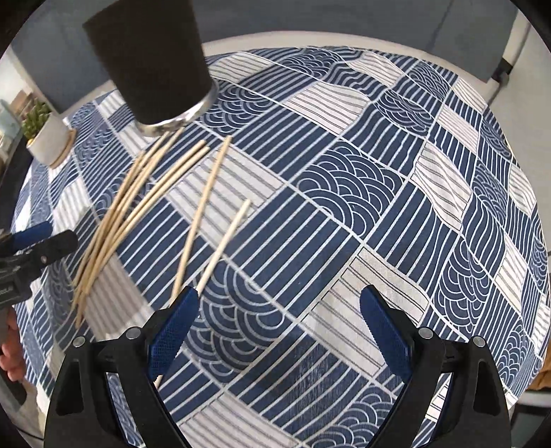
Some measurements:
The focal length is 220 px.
Estimate the distance from the camera to the surface at [398, 99]. Say it as you would aloud.
Answer: twenty-one centimetres
Give me the range from the camera to the surface at [277, 264]. Say it as you would aloud.
Answer: fifteen centimetres
What is the Euclidean distance between the surface at [398, 99] and the surface at [228, 64]? Say it as you would aloud.
Answer: twenty-four centimetres
Depth-wise, how much farther is the surface at [228, 64] than the surface at [227, 154]? Say it as you would aloud.
Answer: six centimetres
How much distance separates the camera from the surface at [99, 238]? Say it as you would aloud.
Answer: sixteen centimetres
quick check: the surface at [177, 97] or the surface at [159, 67] closer to cam?
Answer: the surface at [159, 67]
